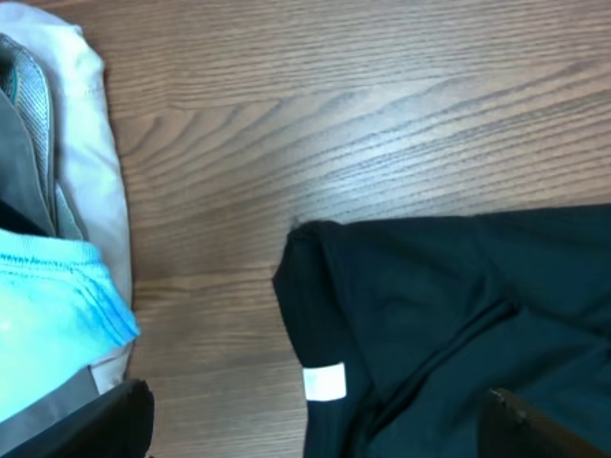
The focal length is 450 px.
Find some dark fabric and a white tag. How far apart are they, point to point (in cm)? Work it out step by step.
Dark fabric: pixel (577, 306), depth ≈ 34.2 cm
White tag: pixel (324, 378), depth ≈ 34.1 cm
Offset across the image ≈ 20.3 cm
Depth offset = 34.2 − 34.1 = 0.1 cm
Straight-line distance = √(offset across the image² + depth offset²) = √(20.3² + 0.1²) = 20.3 cm
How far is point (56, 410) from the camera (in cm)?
30.2
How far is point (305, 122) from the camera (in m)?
0.338
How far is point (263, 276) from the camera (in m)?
0.348
